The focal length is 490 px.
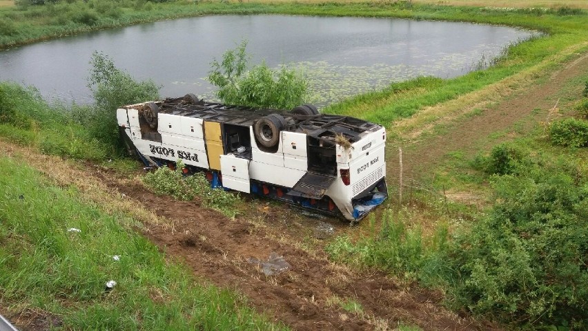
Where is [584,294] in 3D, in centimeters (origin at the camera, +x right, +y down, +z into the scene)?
(339, 151, 577)

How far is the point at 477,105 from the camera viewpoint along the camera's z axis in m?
19.6

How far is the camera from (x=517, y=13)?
4772cm

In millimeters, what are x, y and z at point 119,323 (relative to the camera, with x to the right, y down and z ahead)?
(-1708, 1536, 4824)

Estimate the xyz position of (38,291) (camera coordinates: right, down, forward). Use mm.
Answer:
(-2680, 1324, 5180)

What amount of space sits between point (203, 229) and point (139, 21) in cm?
5373

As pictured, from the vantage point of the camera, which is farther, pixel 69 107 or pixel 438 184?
pixel 69 107

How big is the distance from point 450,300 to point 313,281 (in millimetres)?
1937

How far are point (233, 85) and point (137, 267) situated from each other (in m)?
11.8

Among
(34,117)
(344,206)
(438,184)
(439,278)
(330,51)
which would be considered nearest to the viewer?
(439,278)

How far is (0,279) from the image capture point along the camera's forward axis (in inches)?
204

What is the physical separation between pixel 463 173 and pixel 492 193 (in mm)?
2594

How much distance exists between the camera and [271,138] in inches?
432

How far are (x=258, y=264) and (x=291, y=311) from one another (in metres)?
1.70

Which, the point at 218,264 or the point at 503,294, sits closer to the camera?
the point at 503,294

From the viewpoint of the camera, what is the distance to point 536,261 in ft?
21.0

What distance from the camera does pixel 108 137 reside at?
15.2m

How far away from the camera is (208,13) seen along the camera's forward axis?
6334 cm

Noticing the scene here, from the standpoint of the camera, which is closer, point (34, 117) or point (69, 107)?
point (34, 117)

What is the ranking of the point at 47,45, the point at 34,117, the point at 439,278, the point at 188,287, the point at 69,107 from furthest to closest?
the point at 47,45 → the point at 69,107 → the point at 34,117 → the point at 439,278 → the point at 188,287

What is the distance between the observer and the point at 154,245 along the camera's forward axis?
7070 mm

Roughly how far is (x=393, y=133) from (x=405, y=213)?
6.44 m

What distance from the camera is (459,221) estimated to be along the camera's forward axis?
9.95m
